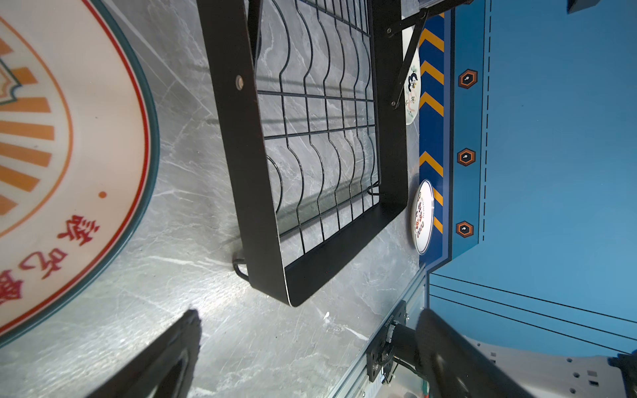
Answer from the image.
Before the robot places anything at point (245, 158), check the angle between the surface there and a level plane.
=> 89 deg.
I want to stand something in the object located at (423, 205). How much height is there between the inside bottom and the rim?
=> 0.5 inches.
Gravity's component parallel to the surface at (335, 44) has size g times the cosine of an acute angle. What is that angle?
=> 89 deg.
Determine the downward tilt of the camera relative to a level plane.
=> 39 deg.
